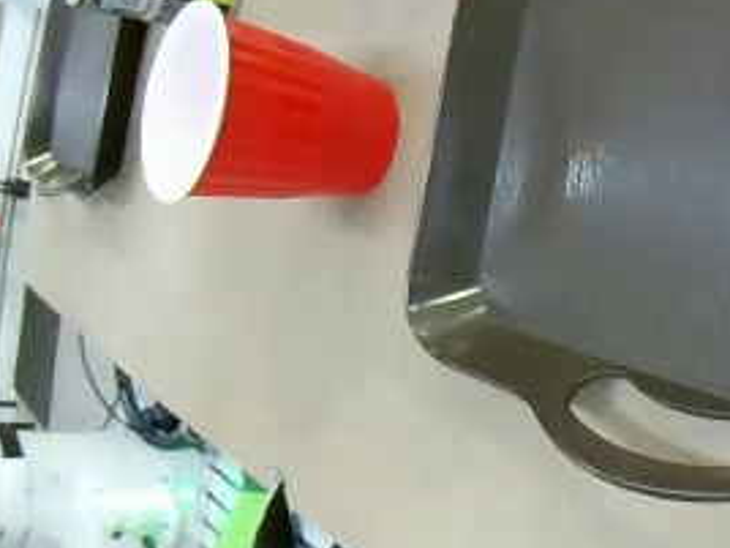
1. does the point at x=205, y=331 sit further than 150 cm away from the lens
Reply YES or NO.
NO
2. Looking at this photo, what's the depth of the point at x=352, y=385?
about 51.8 cm
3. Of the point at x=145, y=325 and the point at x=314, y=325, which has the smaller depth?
the point at x=314, y=325
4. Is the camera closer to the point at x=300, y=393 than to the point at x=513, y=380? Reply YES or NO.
NO
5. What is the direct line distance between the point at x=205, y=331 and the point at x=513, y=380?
about 35.0 cm
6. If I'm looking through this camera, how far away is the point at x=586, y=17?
about 38.6 cm
